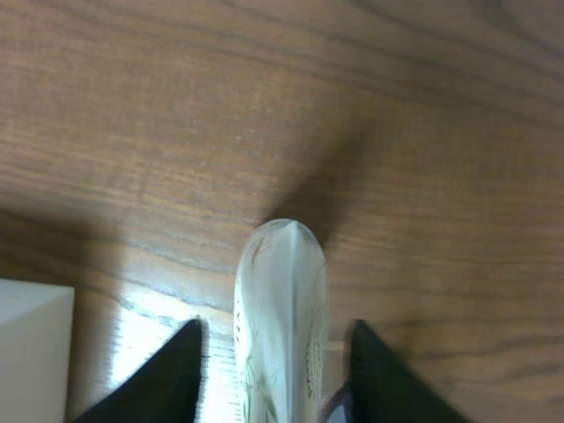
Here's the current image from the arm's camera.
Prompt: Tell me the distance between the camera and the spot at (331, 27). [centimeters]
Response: 26.1

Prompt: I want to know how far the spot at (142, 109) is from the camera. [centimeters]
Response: 26.4

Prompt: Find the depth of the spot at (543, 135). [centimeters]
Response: 26.6

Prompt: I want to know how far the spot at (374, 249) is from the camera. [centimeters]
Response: 26.9

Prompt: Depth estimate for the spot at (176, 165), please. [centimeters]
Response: 26.6

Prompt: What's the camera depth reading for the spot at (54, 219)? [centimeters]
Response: 26.7

